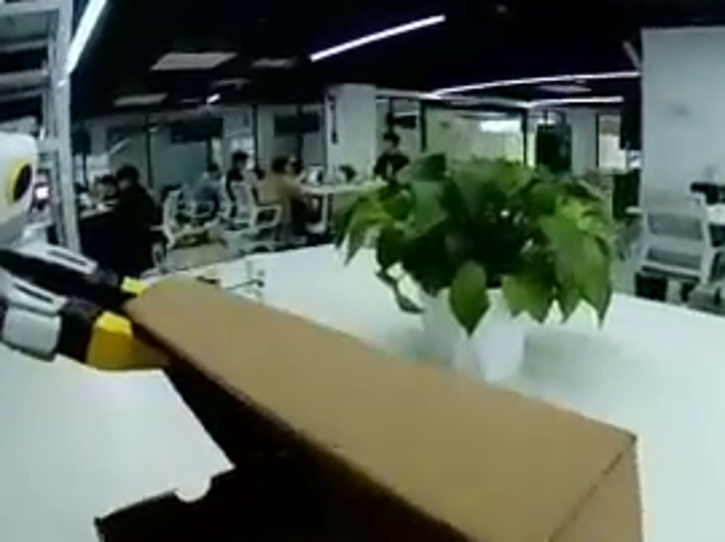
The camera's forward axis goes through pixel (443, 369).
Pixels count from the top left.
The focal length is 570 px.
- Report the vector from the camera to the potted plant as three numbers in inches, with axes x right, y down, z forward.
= (2.9, -5.1, 26.0)
